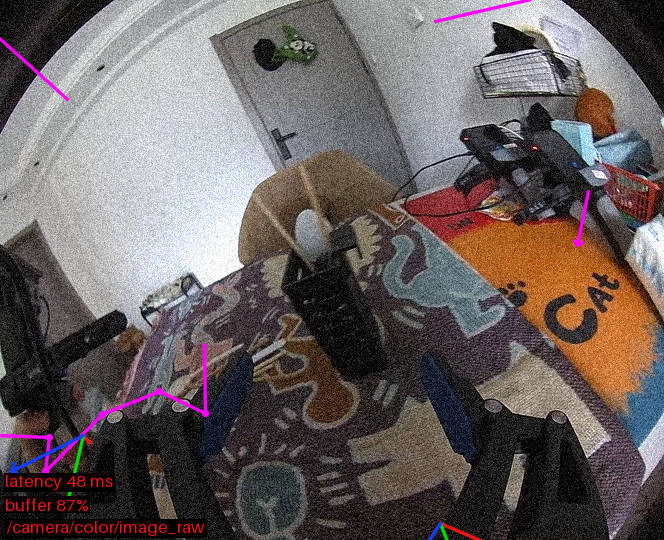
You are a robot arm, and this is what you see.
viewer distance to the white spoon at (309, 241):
22.3 cm
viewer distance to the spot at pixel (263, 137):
144.1 cm
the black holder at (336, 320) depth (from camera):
19.7 cm
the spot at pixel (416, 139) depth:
128.3 cm
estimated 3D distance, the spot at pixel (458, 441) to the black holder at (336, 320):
13.9 cm
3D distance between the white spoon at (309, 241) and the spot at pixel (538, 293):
25.0 cm
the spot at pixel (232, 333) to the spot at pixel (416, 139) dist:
144.9 cm
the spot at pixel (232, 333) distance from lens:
39.4 cm
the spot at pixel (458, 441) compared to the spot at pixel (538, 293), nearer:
the spot at pixel (458, 441)
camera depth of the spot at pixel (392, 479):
14.3 cm
